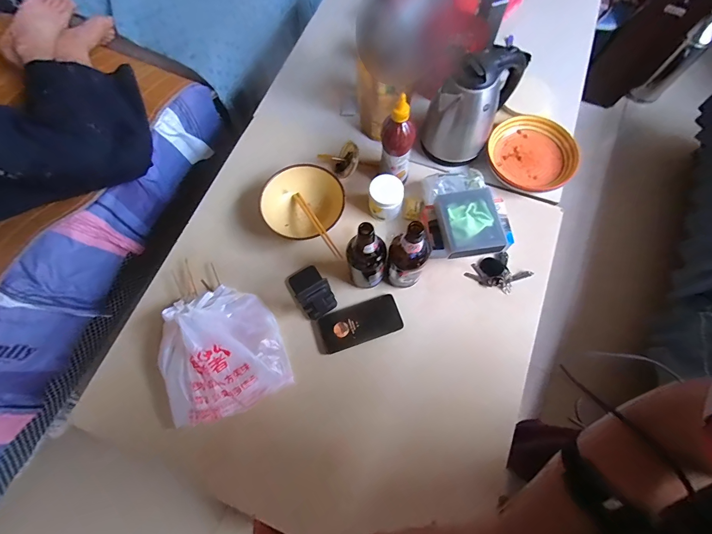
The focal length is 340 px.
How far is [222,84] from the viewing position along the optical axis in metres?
1.209

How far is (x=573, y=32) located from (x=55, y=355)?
1.888 m

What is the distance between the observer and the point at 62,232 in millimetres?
919

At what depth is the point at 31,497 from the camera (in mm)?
1068

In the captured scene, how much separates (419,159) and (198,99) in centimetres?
79.0

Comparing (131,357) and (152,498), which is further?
(152,498)

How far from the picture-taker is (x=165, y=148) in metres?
1.067

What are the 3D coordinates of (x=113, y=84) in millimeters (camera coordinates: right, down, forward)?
(-714, -539, 988)

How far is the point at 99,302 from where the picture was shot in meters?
1.028

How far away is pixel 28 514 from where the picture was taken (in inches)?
42.33

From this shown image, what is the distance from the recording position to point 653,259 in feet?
3.949

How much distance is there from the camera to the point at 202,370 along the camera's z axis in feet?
1.955

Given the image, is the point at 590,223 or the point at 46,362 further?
the point at 590,223

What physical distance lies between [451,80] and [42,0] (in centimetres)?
122.0

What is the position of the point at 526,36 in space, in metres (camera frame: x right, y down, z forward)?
(0.610, -0.825, 1.197)

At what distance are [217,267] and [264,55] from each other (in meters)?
1.067

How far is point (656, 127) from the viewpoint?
162.9 cm

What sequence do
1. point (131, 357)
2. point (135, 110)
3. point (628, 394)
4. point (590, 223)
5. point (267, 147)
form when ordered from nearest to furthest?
point (131, 357) < point (267, 147) < point (135, 110) < point (628, 394) < point (590, 223)

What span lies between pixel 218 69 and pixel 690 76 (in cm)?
188.1

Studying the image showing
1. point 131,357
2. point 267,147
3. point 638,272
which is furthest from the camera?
point 638,272

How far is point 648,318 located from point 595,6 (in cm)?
96.6

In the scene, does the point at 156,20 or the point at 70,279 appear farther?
the point at 156,20

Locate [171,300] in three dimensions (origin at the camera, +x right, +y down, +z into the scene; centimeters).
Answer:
(-40.2, 7.2, 73.2)
